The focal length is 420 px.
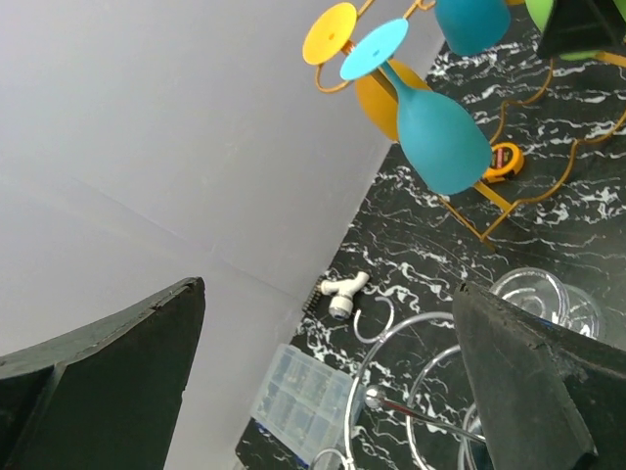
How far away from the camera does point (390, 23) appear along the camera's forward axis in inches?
15.31

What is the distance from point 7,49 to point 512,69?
74.0 cm

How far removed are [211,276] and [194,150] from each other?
0.676ft

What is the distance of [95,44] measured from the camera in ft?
1.86

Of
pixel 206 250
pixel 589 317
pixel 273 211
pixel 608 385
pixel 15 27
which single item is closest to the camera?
pixel 608 385

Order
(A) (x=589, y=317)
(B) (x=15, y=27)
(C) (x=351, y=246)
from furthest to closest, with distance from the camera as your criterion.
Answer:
(C) (x=351, y=246) → (B) (x=15, y=27) → (A) (x=589, y=317)

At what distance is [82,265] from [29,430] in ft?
2.00

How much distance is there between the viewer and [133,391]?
0.326ft

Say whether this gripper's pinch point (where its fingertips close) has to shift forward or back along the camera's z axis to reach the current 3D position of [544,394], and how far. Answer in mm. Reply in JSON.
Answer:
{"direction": "back", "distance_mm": 65}

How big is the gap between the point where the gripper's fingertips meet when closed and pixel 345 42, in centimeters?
36.4

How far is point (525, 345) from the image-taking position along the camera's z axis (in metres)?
0.09

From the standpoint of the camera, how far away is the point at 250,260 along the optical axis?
74.2cm

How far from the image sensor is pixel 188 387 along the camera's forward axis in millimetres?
725

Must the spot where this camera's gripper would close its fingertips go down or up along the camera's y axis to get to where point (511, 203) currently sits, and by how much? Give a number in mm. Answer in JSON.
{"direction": "up", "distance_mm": 65}

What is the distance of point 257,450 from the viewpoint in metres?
0.74

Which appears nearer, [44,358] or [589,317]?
[44,358]

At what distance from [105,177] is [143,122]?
9.4 cm

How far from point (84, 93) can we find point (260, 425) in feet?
1.99

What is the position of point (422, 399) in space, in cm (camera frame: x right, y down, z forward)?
(14.8, 22.4, 56.3)

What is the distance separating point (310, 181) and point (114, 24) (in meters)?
0.38

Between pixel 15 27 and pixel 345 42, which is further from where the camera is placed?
pixel 15 27

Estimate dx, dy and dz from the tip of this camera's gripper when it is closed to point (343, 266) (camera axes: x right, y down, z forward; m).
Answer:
(0.054, 0.041, 0.649)

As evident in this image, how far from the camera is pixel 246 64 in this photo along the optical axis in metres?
0.68

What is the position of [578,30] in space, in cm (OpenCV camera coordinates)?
(22.3, -17.1, 34.1)

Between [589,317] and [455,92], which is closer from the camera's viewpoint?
[589,317]

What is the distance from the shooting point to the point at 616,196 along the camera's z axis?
19.52 inches

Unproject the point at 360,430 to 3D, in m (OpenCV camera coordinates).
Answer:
(0.070, 0.286, 0.613)
